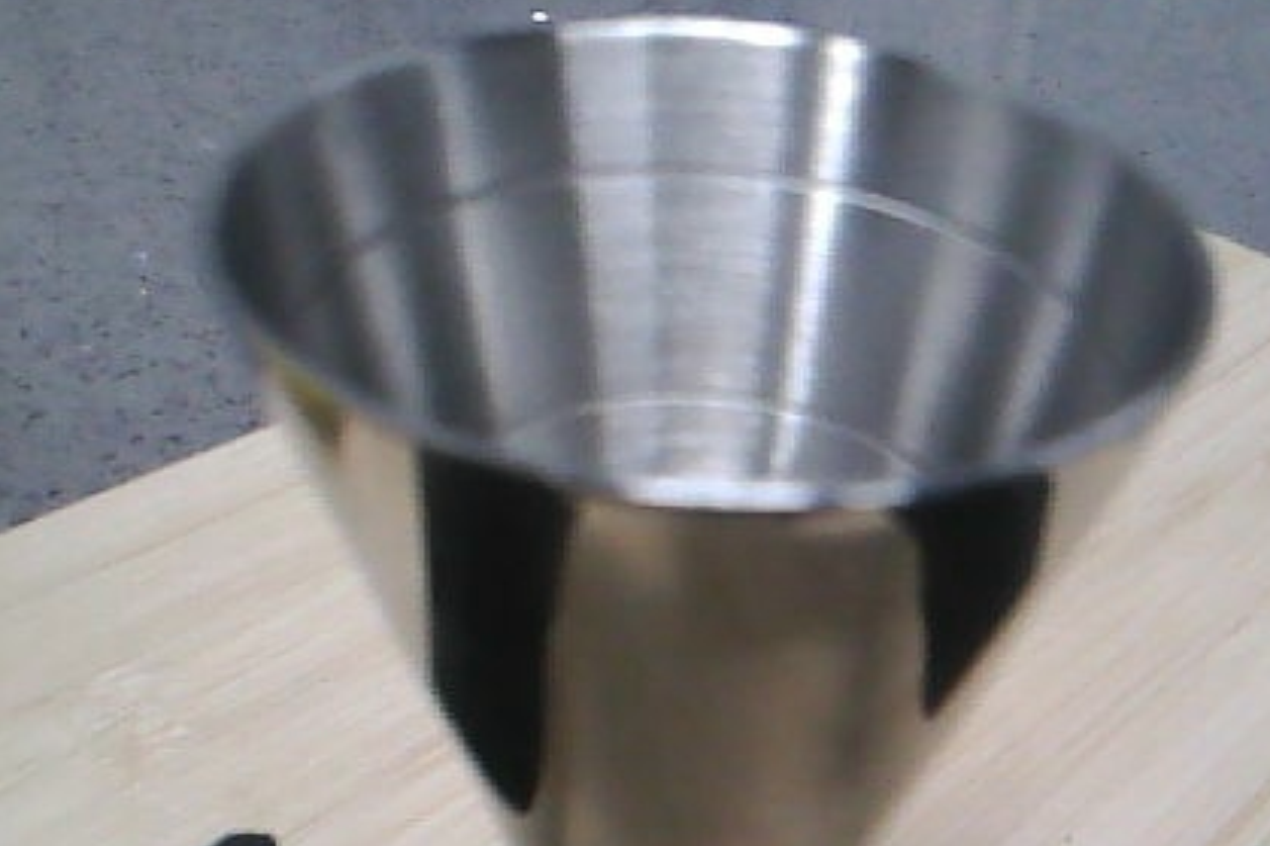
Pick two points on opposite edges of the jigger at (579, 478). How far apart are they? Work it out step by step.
Physical size ≈ 3.9 cm
Opposite edges: (222, 269), (959, 702)
Size in the image = √((959 − 222)² + (702 − 269)²) = 855 px
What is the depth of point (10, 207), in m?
0.337
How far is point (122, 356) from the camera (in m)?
0.294
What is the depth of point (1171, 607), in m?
0.233
